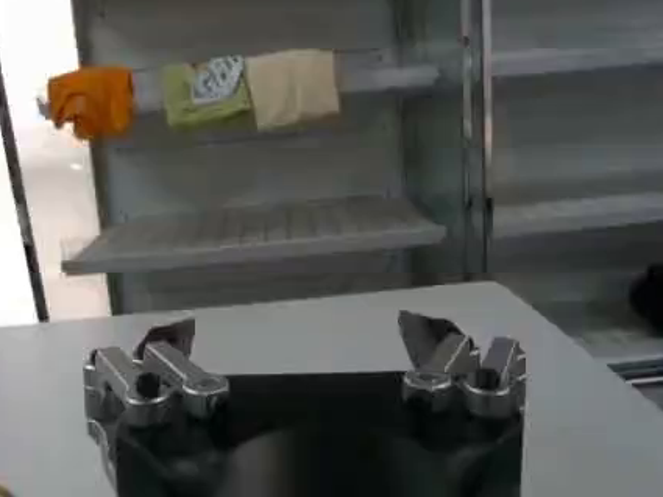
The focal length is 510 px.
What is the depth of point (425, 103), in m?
1.29
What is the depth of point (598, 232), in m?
1.57
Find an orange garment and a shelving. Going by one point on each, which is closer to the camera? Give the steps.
Orange garment: at (89, 94), depth: about 109.2 cm
Shelving: at (361, 223), depth: about 126.5 cm
Depths: 109.2 < 126.5
Answer: orange garment
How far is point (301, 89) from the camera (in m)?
1.11
